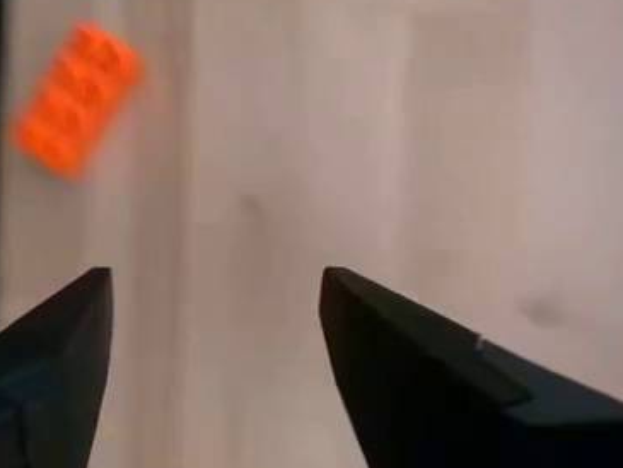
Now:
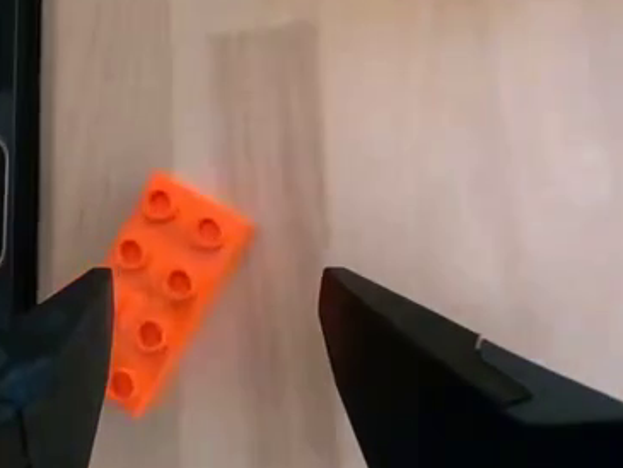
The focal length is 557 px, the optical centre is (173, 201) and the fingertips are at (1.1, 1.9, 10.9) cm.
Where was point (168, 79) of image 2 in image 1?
out of view
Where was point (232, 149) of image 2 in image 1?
[134, 13]
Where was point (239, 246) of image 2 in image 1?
[133, 76]
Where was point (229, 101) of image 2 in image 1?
out of view
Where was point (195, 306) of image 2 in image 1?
[102, 107]
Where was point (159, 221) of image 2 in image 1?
[81, 51]
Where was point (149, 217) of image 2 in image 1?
[74, 47]
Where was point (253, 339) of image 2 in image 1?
[140, 138]
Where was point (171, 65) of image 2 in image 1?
out of view
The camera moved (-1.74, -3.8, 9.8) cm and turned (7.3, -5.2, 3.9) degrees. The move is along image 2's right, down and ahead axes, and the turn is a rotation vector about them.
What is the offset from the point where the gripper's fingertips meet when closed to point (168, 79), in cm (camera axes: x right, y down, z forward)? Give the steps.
In image 1: out of view, so can't triangulate
Estimated depth ≈ 18.6 cm
Right of the camera = (x - centre x) × depth / focal length = (168 - 173) × 18.6 / 557 = -0.2 cm
Down from the camera = (y - centre y) × depth / focal length = (79 - 201) × 18.6 / 557 = -4.1 cm
From the fingertips = (right, down, depth) - fingertips = (-0.2, -4.1, 18.6) - (1.1, 1.9, 10.9) = (-1.3, -6.0, 7.7) cm
Between the fingers? no
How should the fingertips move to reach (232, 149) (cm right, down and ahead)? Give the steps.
In image 1: (134, 13)
Lens distortion: small
Without the rotation = (134, 13) rotated by (-7.3, 5.2, -3.9) degrees = (175, 91)
Disparity in y = 91 - 149 = -58 px
Pixels from centre = 91 - 201 = -110 px
Depth = (focal length × move down - pixels from centre × move ahead) / disparity = (557 × (-3.8) - (-110) × 9.8) / (-58) = (-2116.6 - (-1078)) / (-58) = -1038.6 / (-58) = 17.9 cm
Right of the camera = (x - centre x) × depth / focal length = (232 - 173) × 17.9 / 557 = 1.9 cm
Down from the camera = (y - centre y) × depth / focal length = (149 - 201) × 17.9 / 557 = -1.7 cm
From the fingertips = (right, down, depth) - fingertips = (1.9, -1.7, 17.9) - (1.1, 1.9, 10.9) = (0.8, -3.6, 7.0) cm
Between the fingers? no
